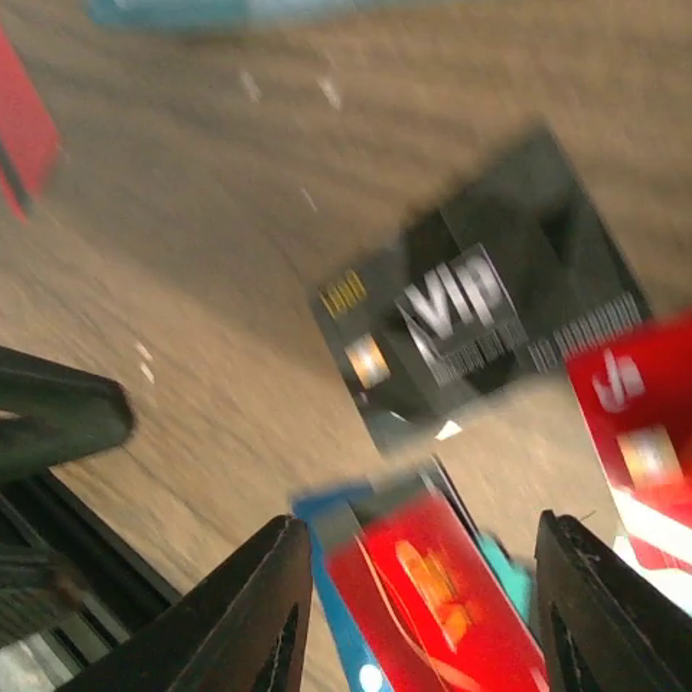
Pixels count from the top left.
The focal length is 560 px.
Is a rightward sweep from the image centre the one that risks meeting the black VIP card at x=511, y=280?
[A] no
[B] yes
[B] yes
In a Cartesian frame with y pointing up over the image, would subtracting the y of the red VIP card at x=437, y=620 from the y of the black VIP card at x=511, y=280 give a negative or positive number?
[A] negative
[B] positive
[B] positive
